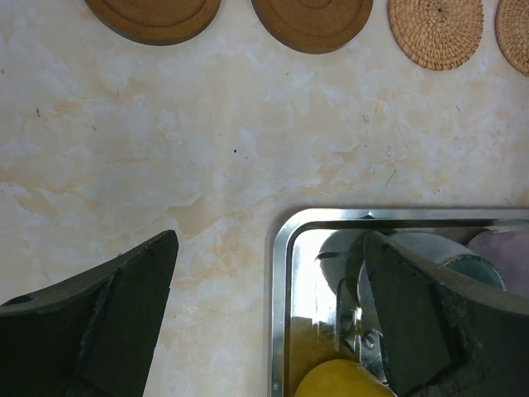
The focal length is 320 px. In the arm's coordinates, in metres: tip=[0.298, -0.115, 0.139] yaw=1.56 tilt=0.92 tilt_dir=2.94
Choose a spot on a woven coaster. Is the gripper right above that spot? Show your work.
Woven coaster: at (513, 51)
Going straight down, the gripper lands at: (236, 225)
Offset right in the picture ≈ 0.285 m
Offset up in the picture ≈ 0.174 m
Picture right, in the arm's axes = (cos(yaw), sin(yaw)) = (cos(1.56), sin(1.56)) = (0.011, 1.000)
Picture up, in the arm's axes = (-sin(yaw), cos(yaw)) = (-1.000, 0.011)
Move = offset right × picture right + offset up × picture up = 0.285 × (0.011, 1.000) + 0.174 × (-1.000, 0.011) = (-0.171, 0.287) m
New position = tip + move = (0.298, -0.115) + (-0.171, 0.287) = (0.127, 0.172) m
Length of the move = √((-0.171)² + 0.287²) = 0.334 m
Lined up (within 0.02 m)? 0.334 ≥ 0.02, so no
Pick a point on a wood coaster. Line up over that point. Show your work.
Wood coaster: at (312, 26)
Going straight down, the gripper lands at: (236, 225)
Offset right in the picture ≈ 0.062 m
Offset up in the picture ≈ 0.167 m
Picture right, in the arm's axes = (cos(yaw), sin(yaw)) = (cos(1.56), sin(1.56)) = (0.011, 1.000)
Picture up, in the arm's axes = (-sin(yaw), cos(yaw)) = (-1.000, 0.011)
Move = offset right × picture right + offset up × picture up = 0.062 × (0.011, 1.000) + 0.167 × (-1.000, 0.011) = (-0.166, 0.064) m
New position = tip + move = (0.298, -0.115) + (-0.166, 0.064) = (0.132, -0.051) m
Length of the move = √((-0.166)² + 0.064²) = 0.178 m
Lined up already (within 0.02 m)? 0.178 ≥ 0.02, so no
